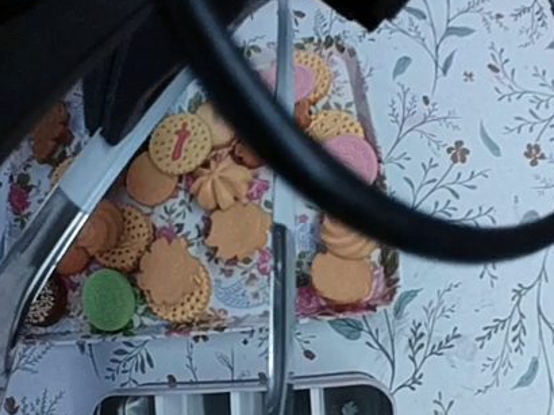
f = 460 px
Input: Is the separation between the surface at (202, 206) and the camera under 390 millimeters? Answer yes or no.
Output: Yes.
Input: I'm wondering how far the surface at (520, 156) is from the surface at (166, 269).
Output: 269 millimeters.
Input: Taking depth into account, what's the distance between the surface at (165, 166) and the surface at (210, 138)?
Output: 38 millimeters.
